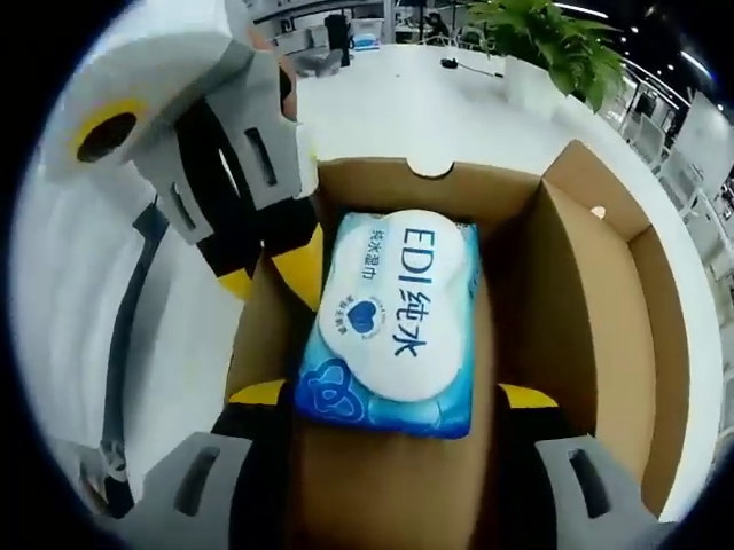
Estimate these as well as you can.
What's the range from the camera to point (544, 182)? 12.3 centimeters
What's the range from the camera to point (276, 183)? 8.4 centimeters
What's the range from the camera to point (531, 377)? 11.8 centimeters
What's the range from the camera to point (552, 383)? 9.7 centimeters
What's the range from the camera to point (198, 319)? 18.5 centimeters
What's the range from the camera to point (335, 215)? 17.0 centimeters
